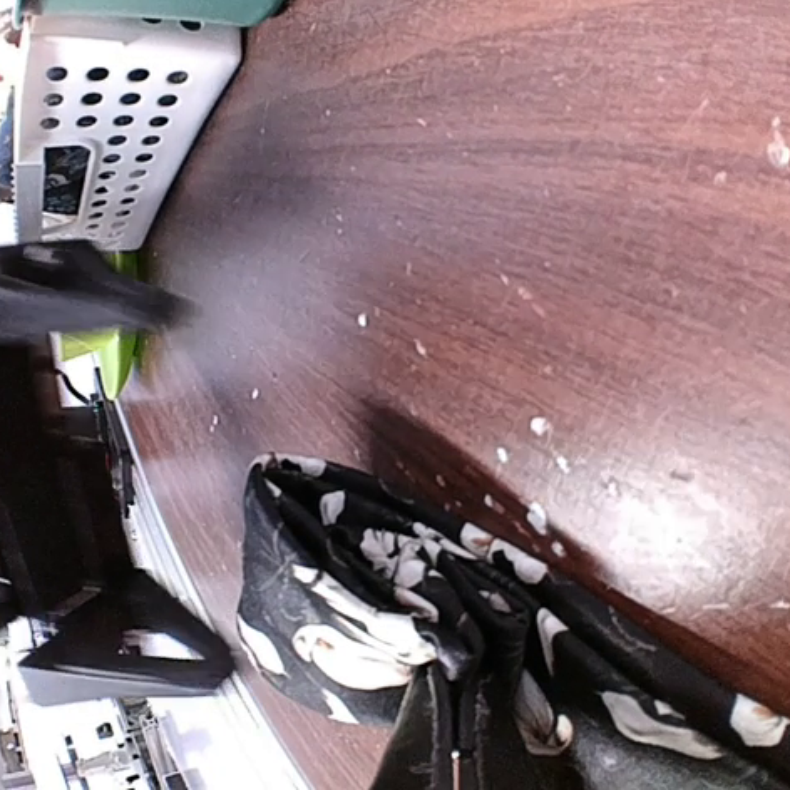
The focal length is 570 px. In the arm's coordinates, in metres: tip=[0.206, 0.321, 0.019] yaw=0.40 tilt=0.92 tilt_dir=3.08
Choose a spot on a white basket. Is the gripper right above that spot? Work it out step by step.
White basket: at (126, 91)
Spot straight below the gripper: (457, 689)
Gap right in the picture ≈ -0.140 m
Gap up in the picture ≈ 0.162 m
Picture right, in the arm's axes = (cos(yaw), sin(yaw)) = (cos(0.40), sin(0.40)) = (0.921, 0.389)
Picture up, in the arm's axes = (-sin(yaw), cos(yaw)) = (-0.389, 0.921)
Move = gap right · picture right + gap up · picture up = -0.140 · (0.921, 0.389) + 0.162 · (-0.389, 0.921) = (-0.192, 0.095) m
New position = tip + move = (0.206, 0.321) + (-0.192, 0.095) = (0.014, 0.416) m
Length of the move = √((-0.192)² + 0.095²) = 0.214 m
Lined up (within 0.02 m)? 0.214 ≥ 0.02, so no
